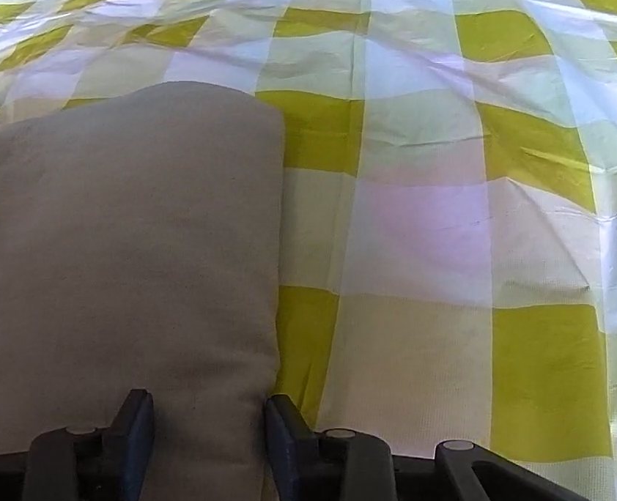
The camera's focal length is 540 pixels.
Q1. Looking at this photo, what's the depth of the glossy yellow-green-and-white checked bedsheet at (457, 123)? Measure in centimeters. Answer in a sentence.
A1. The z-distance from the camera to the glossy yellow-green-and-white checked bedsheet at (457, 123) is 24 cm.

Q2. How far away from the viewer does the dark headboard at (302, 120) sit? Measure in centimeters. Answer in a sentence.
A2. I'd need a view that shows the dark headboard, and this one doesn't.

